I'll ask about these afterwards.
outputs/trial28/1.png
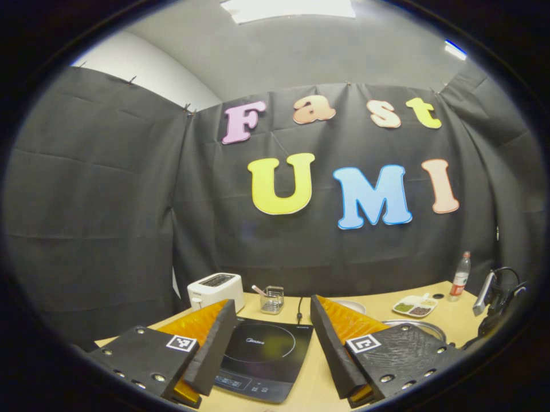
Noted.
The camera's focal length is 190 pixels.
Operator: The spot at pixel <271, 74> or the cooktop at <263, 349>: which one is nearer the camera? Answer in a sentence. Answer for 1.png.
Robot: In the comparison between the spot at pixel <271, 74> and the cooktop at <263, 349>, the closer to the camera is the cooktop at <263, 349>.
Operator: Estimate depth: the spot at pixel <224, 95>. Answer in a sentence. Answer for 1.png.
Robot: The camera depth at the spot at pixel <224, 95> is 217.7 centimeters.
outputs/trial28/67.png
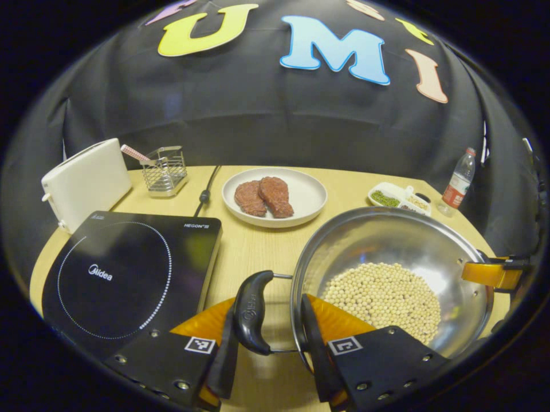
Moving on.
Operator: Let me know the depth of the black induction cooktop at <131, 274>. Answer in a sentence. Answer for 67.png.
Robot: The camera depth at the black induction cooktop at <131, 274> is 15.0 centimeters.
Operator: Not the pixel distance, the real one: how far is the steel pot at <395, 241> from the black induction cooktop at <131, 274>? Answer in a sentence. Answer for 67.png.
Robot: Measured point to point, the steel pot at <395, 241> and the black induction cooktop at <131, 274> are 35.5 centimeters apart.
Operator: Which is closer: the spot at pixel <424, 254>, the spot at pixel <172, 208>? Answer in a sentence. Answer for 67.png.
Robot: Checking the spot at pixel <424, 254> against the spot at pixel <172, 208>, the one with less depth is the spot at pixel <424, 254>.
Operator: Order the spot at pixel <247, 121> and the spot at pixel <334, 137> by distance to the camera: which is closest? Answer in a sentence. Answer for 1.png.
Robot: Of the spot at pixel <247, 121> and the spot at pixel <334, 137>, nearest the camera position is the spot at pixel <334, 137>.
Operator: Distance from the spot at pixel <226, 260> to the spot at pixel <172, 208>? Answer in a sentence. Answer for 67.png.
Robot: The distance separating the spot at pixel <172, 208> and the spot at pixel <226, 260> is roughly 20.1 centimeters.
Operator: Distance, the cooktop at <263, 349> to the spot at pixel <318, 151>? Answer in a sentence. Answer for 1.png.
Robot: The direct distance between the cooktop at <263, 349> and the spot at pixel <318, 151> works out to 95.8 centimeters.
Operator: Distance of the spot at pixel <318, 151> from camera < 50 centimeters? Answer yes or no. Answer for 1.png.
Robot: no
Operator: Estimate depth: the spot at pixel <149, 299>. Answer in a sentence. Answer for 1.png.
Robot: The camera is separated from the spot at pixel <149, 299> by 71.0 centimeters.
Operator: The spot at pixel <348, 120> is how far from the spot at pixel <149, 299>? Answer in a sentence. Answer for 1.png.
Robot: The spot at pixel <348, 120> lies at a distance from the spot at pixel <149, 299> of about 158.2 centimeters.
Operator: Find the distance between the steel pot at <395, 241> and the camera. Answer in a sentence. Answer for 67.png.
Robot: The camera depth at the steel pot at <395, 241> is 22.5 centimeters.
